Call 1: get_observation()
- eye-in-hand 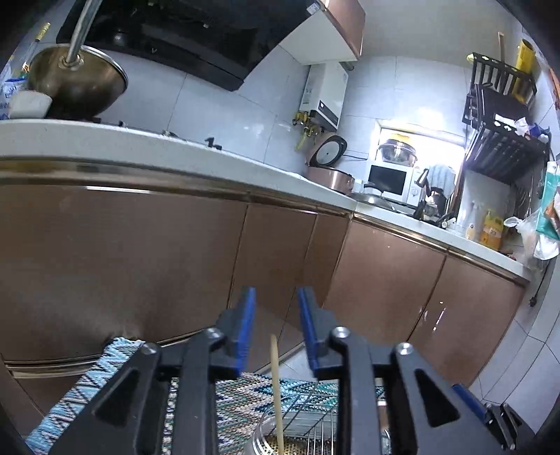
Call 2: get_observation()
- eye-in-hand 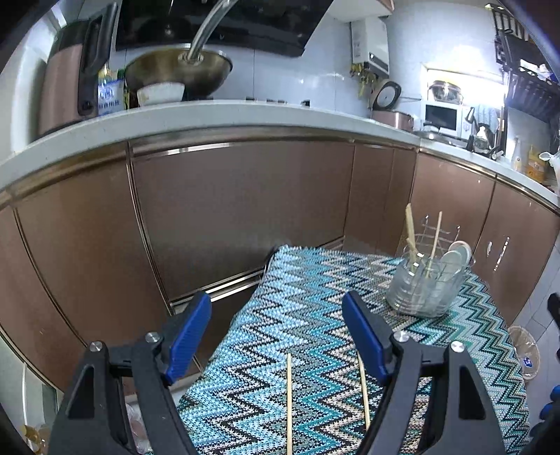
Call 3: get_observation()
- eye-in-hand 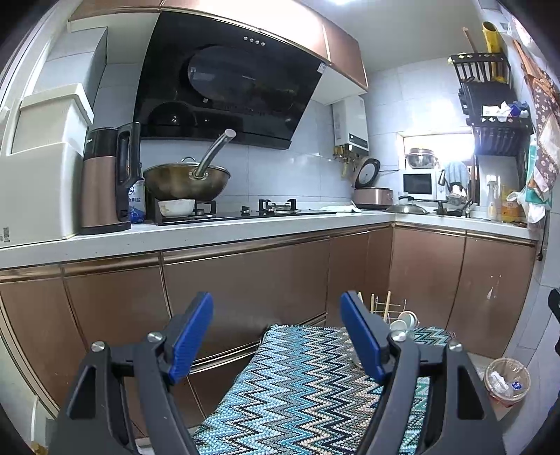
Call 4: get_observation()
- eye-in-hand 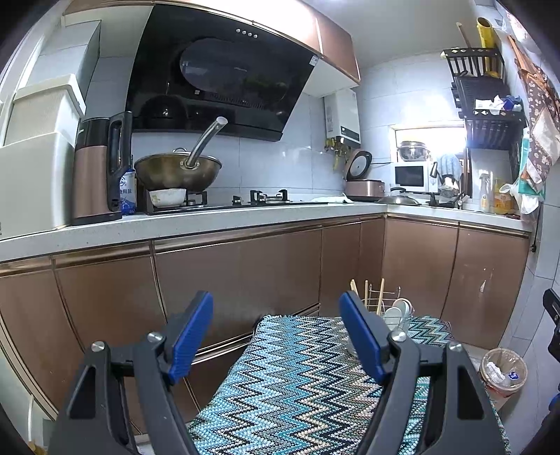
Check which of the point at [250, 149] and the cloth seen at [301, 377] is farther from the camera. My answer is the point at [250, 149].
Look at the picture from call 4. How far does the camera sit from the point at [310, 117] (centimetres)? About 144.6cm from the camera.
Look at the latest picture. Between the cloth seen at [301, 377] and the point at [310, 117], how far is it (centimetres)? ~161.4cm
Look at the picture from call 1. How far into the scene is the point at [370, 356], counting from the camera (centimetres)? Maybe 6.9cm.
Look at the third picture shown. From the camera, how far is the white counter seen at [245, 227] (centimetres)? About 55.7cm.
